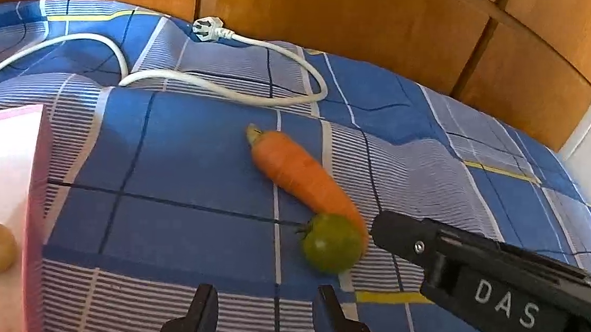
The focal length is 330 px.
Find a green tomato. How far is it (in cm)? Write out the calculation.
Position in the image: (330, 243)
Edges: (314, 268), (348, 220)
Size in the image = √((348 − 314)² + (268 − 220)²) = 59 px
Actual size ≈ 3.1 cm
Distance from the camera = focal length × actual size ÷ size in the image = 330 × 3.1 ÷ 59 = 17.3 cm
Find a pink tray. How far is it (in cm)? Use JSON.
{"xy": [34, 209], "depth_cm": 13.4}
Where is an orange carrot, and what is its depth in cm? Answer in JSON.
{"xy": [303, 175], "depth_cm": 19.9}
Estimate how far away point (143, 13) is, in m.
0.309
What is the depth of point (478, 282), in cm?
6.8
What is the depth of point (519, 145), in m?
0.379
